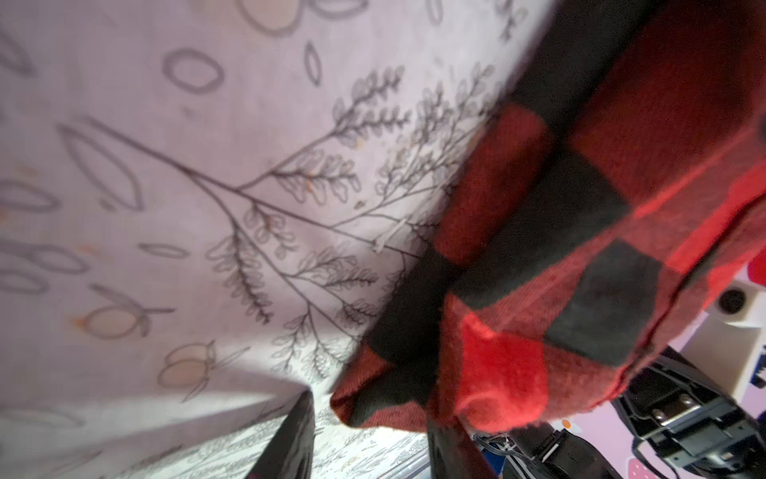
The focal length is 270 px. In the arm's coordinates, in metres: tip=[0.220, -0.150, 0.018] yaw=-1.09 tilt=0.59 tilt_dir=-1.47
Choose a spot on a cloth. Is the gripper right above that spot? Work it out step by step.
Cloth: pixel (573, 265)
Where the gripper would land: (372, 403)
Offset right in the image ≈ 0.042 m
Offset up in the image ≈ 0.057 m
Image right, in the arm's axes = (cos(yaw), sin(yaw)) = (cos(-1.09), sin(-1.09)) = (0.462, -0.887)
Image up, in the arm's axes = (-sin(yaw), cos(yaw)) = (0.887, 0.462)
Move = offset right × image right + offset up × image up = 0.042 × (0.462, -0.887) + 0.057 × (0.887, 0.462) = (0.070, -0.011) m
Target = tip + move = (0.220, -0.150) + (0.070, -0.011) = (0.290, -0.161) m
Distance to move = √(0.070² + (-0.011)²) = 0.071 m
Lined up (within 0.02 m)? 0.071 ≥ 0.02, so no
